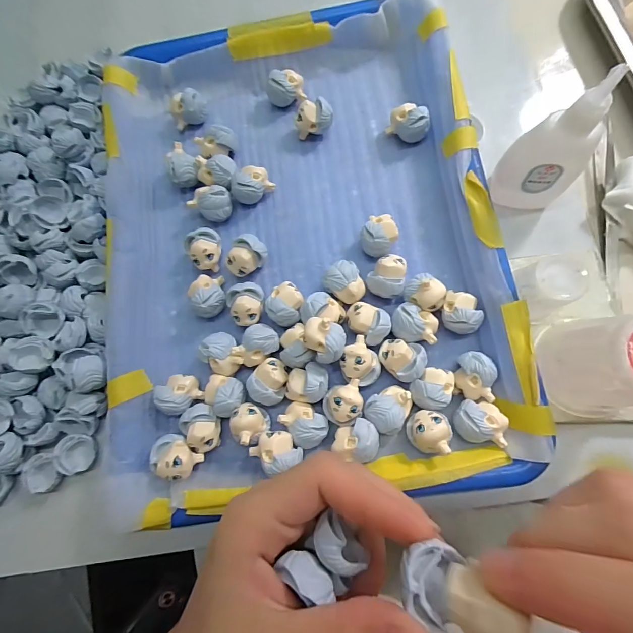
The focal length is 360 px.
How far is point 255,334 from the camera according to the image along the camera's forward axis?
223 mm

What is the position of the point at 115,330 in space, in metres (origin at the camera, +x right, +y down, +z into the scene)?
(-0.126, 0.008, 0.223)

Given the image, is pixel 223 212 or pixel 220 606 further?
pixel 223 212

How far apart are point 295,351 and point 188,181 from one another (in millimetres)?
151

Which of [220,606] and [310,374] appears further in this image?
[310,374]

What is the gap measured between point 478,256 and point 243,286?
0.148 metres

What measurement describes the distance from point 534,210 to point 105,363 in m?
0.302

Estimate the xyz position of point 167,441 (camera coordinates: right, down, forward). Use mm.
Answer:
(-89, 74, 213)

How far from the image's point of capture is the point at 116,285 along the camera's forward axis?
0.230m

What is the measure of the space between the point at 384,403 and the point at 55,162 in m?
0.301

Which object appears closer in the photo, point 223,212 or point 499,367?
point 499,367

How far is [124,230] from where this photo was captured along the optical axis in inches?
9.45

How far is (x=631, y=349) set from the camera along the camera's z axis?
16.2 centimetres

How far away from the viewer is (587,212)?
0.244 m

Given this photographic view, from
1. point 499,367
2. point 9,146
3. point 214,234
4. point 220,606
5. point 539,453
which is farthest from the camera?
point 9,146

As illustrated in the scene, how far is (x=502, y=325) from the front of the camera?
0.209m

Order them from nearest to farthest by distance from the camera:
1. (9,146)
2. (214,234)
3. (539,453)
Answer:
(539,453) → (214,234) → (9,146)

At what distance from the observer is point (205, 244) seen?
0.237 metres

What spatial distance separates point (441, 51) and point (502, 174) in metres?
0.098

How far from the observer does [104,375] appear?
219 mm

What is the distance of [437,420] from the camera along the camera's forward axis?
19.7 cm

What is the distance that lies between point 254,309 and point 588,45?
1.052ft

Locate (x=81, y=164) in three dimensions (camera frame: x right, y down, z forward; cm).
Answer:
(-17.9, -11.6, 26.9)
